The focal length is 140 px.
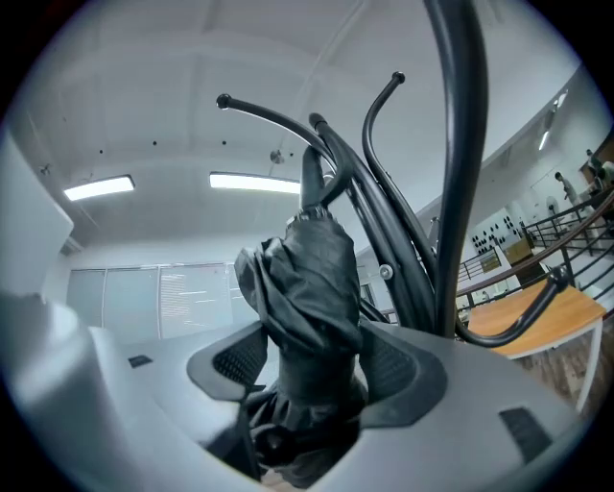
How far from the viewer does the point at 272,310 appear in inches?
3.78

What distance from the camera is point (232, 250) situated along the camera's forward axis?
102.38 inches

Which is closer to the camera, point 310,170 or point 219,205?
point 310,170

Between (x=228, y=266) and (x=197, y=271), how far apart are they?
0.605 metres

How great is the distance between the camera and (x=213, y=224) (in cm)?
265.1

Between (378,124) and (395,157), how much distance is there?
65.4 cm

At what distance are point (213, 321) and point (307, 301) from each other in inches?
112.45

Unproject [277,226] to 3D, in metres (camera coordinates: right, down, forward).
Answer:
(-0.698, -0.453, 3.183)

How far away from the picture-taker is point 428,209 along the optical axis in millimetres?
1757

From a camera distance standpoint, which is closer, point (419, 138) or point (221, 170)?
point (419, 138)

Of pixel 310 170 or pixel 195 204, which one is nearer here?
pixel 310 170

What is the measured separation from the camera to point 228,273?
7.756 ft

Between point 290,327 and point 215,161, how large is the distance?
2.670 metres

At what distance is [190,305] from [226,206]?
1935mm

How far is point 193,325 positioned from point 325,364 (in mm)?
3042

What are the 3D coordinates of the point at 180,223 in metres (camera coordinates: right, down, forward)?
(-2.574, -0.465, 2.339)

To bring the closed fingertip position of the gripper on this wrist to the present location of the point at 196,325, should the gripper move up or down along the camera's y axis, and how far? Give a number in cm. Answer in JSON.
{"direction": "down", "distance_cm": 132.0}

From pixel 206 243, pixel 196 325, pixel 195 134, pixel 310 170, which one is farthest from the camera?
pixel 206 243

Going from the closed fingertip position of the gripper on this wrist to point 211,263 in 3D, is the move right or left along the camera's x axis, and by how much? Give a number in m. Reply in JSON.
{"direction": "left", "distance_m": 1.765}

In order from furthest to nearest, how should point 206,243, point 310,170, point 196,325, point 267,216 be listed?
point 267,216 → point 206,243 → point 196,325 → point 310,170

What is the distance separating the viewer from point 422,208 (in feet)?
5.644

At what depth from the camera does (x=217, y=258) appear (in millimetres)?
2418

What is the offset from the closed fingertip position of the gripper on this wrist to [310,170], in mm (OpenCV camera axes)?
(8, -130, 30)

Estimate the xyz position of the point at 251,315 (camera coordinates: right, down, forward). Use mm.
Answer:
(-966, 1170, 2227)

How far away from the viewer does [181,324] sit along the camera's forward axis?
1.891 meters

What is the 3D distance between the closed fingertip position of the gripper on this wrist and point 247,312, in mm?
2595

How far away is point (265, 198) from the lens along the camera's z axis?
8.651 ft
